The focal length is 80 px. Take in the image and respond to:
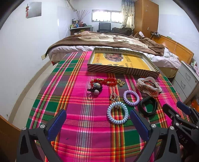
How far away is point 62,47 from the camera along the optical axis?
2.187 ft

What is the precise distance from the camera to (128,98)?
208 millimetres

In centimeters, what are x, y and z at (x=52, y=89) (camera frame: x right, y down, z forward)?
(-15.7, 0.8, 22.8)

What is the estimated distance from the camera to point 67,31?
6.019ft

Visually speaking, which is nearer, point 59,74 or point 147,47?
point 59,74

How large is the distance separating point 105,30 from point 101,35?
1520mm

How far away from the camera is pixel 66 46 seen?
0.677m

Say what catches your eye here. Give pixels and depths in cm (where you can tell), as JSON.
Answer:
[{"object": "black band", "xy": [148, 107]}, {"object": "rhinestone clip", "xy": [113, 96], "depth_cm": 21.3}, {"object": "blue coil bracelet", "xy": [117, 112]}, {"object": "shallow striped box", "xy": [121, 70], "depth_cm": 27.8}, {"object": "grey-ball hair tie", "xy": [95, 87]}, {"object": "plaid-covered table", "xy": [74, 112], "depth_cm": 17.6}]

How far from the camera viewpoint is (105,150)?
0.114 meters

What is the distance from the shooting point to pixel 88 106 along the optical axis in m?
0.191

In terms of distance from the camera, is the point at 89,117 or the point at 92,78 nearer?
the point at 89,117

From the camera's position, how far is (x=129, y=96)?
0.700ft

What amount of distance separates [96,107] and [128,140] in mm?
114

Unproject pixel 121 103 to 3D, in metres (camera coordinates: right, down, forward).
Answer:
(0.056, 0.039, 0.179)

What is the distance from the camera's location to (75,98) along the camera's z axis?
0.207 meters

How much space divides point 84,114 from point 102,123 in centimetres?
4.8

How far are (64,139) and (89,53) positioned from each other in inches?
18.21

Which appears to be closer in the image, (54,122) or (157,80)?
(54,122)
